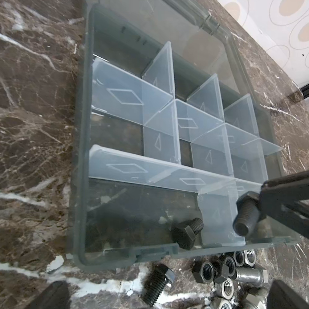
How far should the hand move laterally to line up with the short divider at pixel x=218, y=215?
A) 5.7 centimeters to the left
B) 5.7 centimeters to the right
B
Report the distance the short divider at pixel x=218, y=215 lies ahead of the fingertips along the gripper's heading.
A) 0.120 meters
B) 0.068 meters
A
